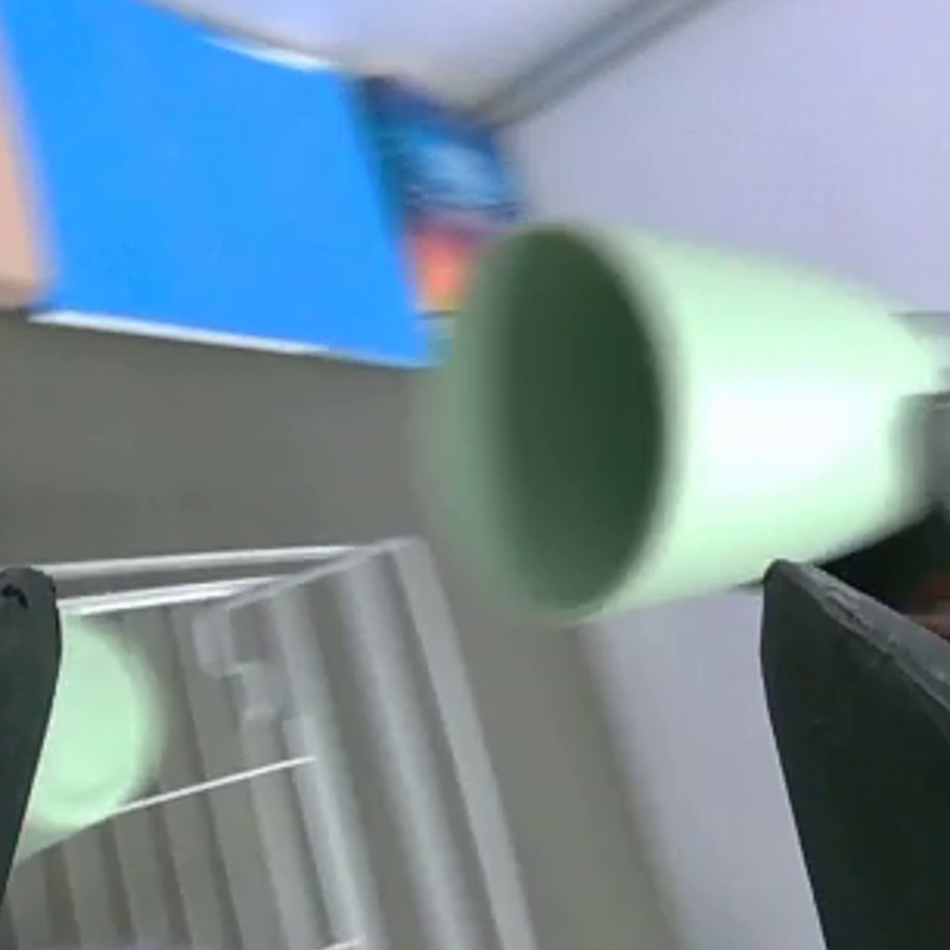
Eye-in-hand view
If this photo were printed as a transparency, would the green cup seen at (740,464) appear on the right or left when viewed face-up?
right
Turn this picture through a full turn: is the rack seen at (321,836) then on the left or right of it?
left
